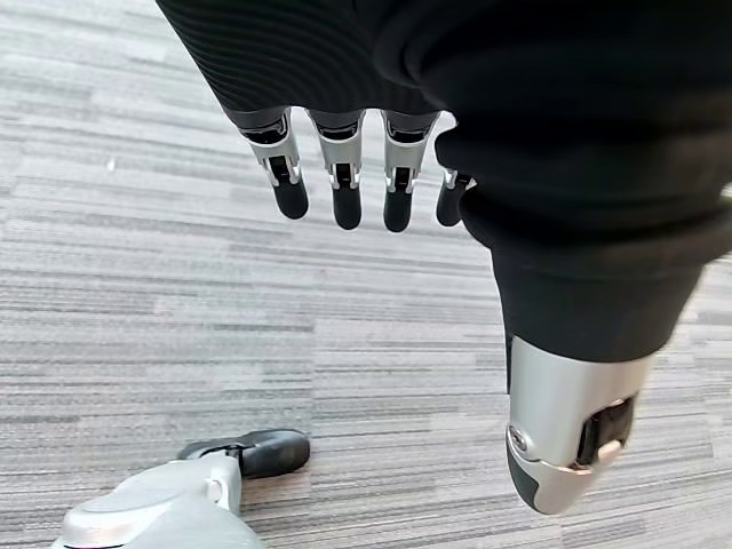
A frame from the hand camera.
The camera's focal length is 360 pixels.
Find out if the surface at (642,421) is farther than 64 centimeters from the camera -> yep
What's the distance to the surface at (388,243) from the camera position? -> 71.4 centimeters
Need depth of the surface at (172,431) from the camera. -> 53.8 centimeters
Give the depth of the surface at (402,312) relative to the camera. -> 68.7 centimeters
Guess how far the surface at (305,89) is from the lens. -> 8.5 centimeters
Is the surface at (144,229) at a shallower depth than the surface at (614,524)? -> yep
